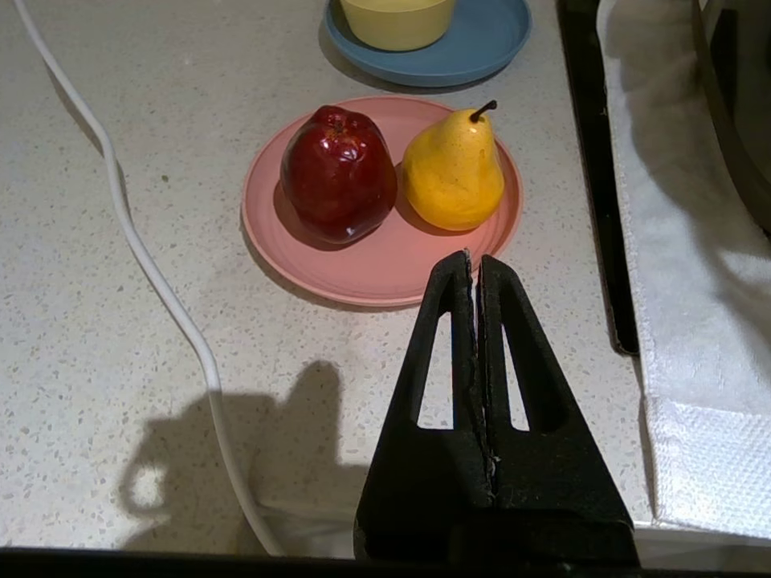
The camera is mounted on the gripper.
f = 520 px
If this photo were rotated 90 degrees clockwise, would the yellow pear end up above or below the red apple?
Below.
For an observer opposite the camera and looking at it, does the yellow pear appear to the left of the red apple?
Yes.
